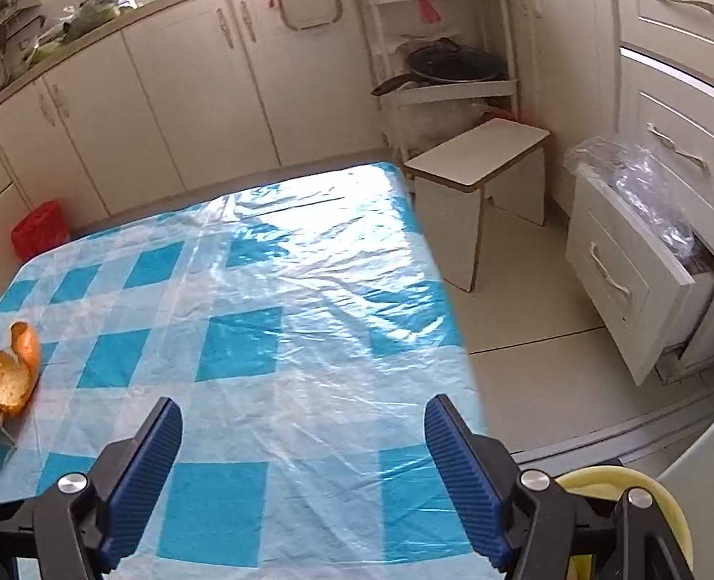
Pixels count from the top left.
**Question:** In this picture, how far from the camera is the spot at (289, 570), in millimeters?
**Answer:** 137 millimeters

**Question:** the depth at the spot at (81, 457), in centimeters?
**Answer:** 19.0 centimeters

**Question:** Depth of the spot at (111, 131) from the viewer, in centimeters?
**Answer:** 112.0 centimeters

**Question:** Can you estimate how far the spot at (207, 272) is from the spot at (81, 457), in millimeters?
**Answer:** 180 millimeters

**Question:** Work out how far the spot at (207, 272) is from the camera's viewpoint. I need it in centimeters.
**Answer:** 31.2 centimeters

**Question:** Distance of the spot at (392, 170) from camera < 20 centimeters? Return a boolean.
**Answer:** False

